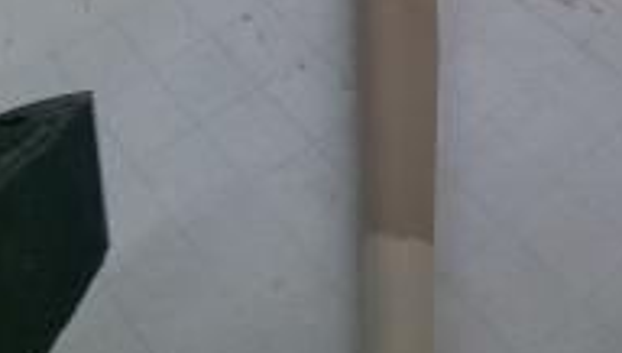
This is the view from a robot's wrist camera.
**Question:** What's the depth of the surface at (212,137) in this frame? Reply in plain English.
**Answer:** 184 millimeters.

**Question:** Guess how far the wooden handle is from the lens. Reply in plain English.
**Answer:** Estimated at 162 millimeters.

**Question:** In this picture, how far from the camera is the surface at (393,182)? Reply in plain English.
**Answer:** Around 161 millimeters.

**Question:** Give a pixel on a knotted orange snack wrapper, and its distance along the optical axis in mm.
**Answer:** I don't see a knotted orange snack wrapper.

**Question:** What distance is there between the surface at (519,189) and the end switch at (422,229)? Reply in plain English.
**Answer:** I can't tell, because I don't see any end switch.

